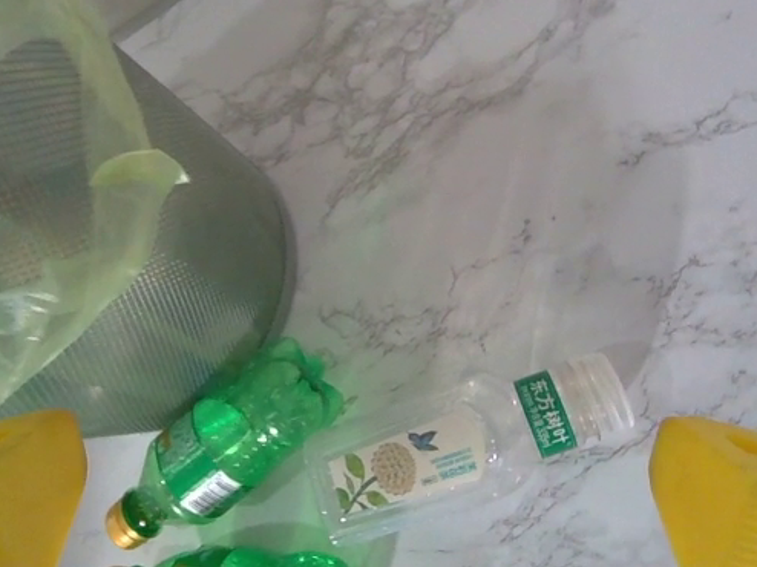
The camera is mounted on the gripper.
[request] Tell me the distance between the camera and the white-capped bottle at (x=417, y=460). [inches]
[reply] 11.4 inches, roughly.
[request] What is the longest dimension of the green bottle at (x=222, y=446), in inches?
[reply] Roughly 6.4 inches.
[request] The green bottle at (x=222, y=446): how wide, in inches?
[reply] That'd be about 2.2 inches.
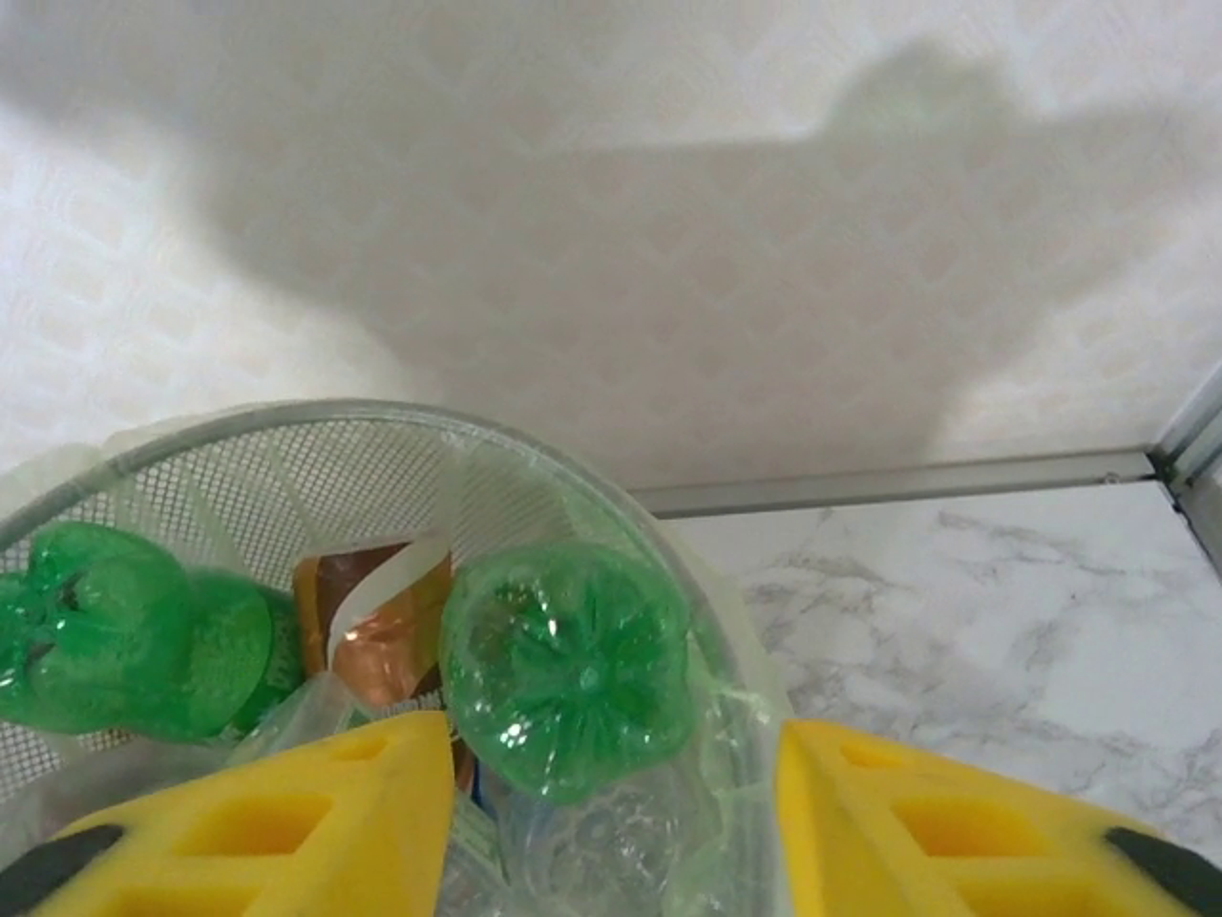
[request] Tell me the distance between the camera and the green plastic bottle at (x=562, y=635). [inches]
[reply] 7.6 inches, roughly.
[request] The green plastic bottle at (x=562, y=635): how wide, in inches?
[reply] That'd be about 2.7 inches.
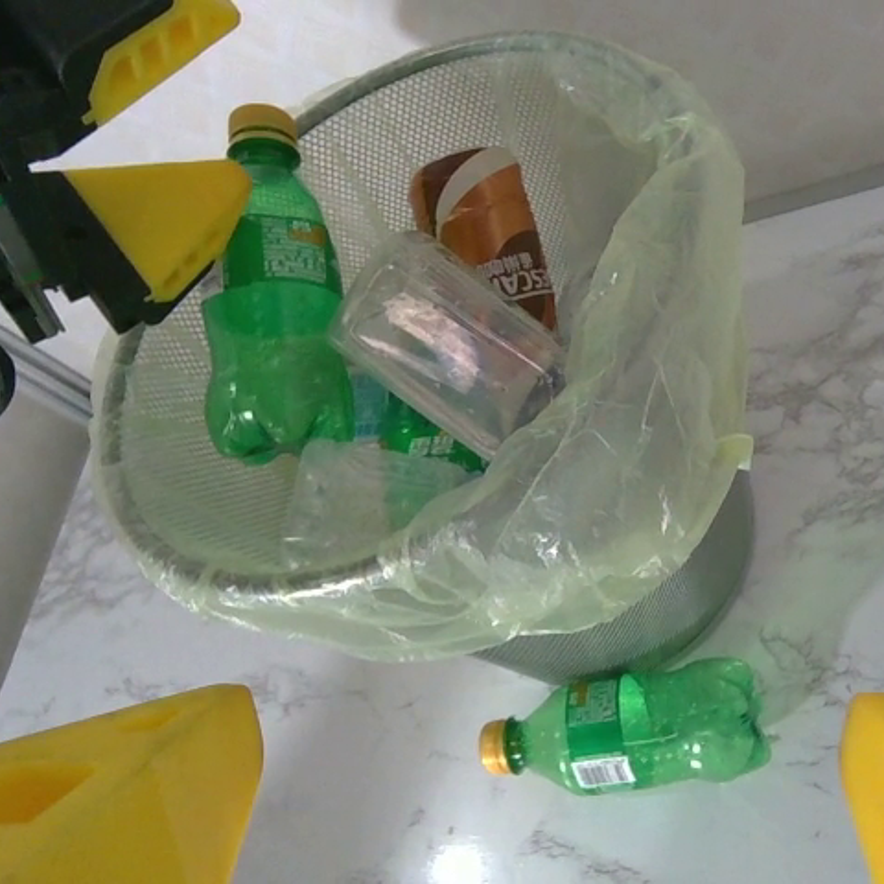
[request] Tell me the distance between the camera and the green plastic bottle at (x=630, y=732). [inches]
[reply] 14.8 inches, roughly.
